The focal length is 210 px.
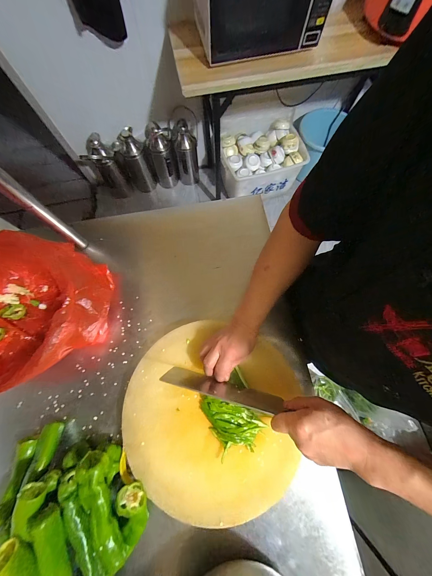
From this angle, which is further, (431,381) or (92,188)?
(92,188)

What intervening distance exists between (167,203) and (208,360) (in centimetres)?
145.9

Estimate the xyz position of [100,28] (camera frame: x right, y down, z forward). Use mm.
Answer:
(-419, -946, 767)

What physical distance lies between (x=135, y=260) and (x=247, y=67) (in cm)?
84.8

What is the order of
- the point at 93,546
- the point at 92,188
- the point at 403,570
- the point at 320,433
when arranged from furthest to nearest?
the point at 92,188 → the point at 403,570 → the point at 93,546 → the point at 320,433

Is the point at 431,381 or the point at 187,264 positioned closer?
the point at 431,381

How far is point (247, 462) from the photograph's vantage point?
397 millimetres

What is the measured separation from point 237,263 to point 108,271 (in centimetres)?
32.2

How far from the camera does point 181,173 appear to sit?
4.719 feet

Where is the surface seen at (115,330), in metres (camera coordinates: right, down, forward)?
(-0.243, 0.102, 0.510)

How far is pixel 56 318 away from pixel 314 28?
1.272 meters

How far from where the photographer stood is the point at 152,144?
3.815 feet

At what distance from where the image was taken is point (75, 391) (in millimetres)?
470

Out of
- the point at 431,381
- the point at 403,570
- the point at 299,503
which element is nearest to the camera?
the point at 431,381

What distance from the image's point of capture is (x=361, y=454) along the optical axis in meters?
0.265

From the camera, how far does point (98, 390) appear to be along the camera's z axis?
1.548 ft

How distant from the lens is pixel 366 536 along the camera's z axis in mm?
616

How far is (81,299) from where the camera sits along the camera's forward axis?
1.466ft

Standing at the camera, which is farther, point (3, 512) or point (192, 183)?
point (192, 183)

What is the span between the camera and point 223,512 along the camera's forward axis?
376 mm

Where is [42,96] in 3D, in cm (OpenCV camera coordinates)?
(-86.7, -95.5, 105.2)

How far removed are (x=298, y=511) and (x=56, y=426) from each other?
505 mm

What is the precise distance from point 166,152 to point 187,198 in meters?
0.386
